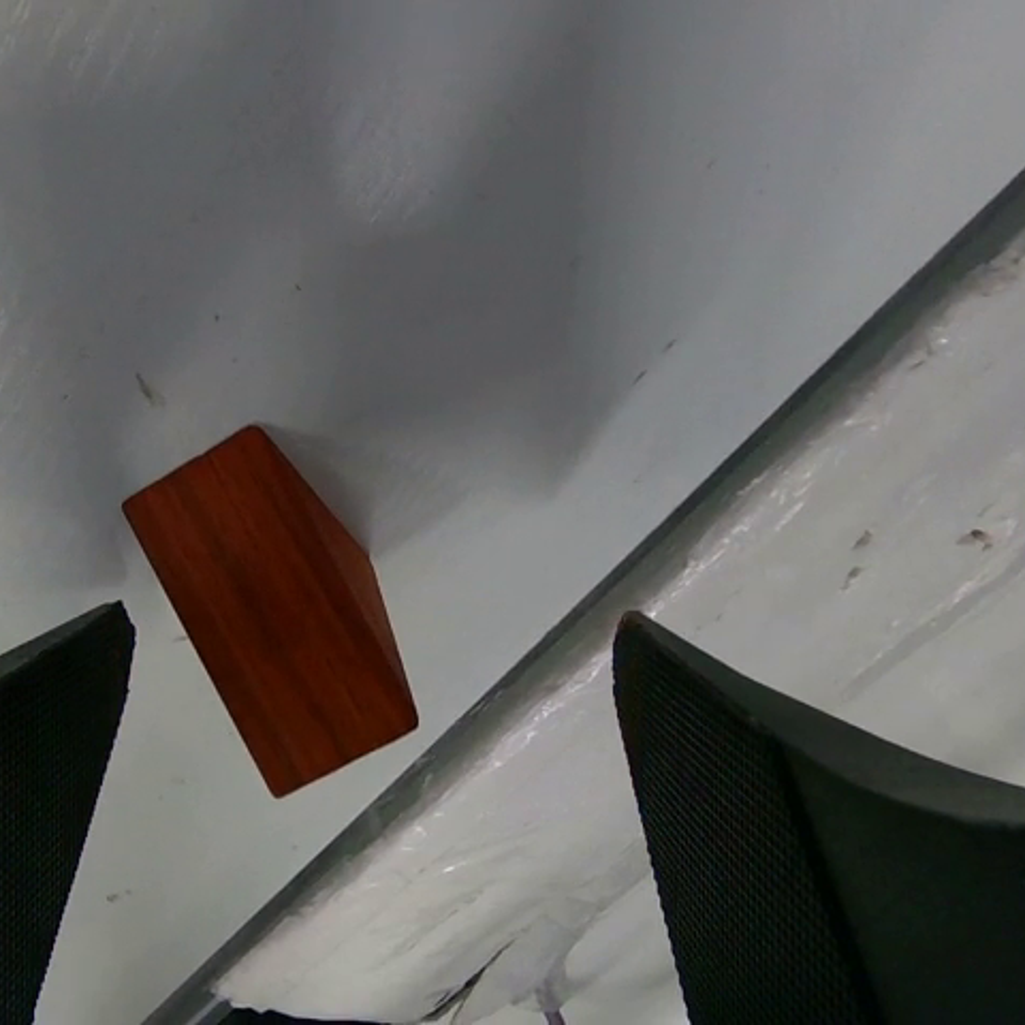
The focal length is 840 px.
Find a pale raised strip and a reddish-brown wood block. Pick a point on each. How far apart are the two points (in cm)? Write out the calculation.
Pale raised strip: at (831, 534), depth: about 19.1 cm
Reddish-brown wood block: at (272, 607), depth: about 14.1 cm
Difference in the image plane: about 12.1 cm
Depth difference = 19.1 - 14.1 = 5.0 cm
Straight-line distance = sqrt(difference in the image plane^2 + depth difference^2) = sqrt(12.1^2 + 5.0^2) = 13.1 cm
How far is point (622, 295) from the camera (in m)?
0.142
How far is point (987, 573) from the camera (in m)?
0.219
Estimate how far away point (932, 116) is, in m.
0.132
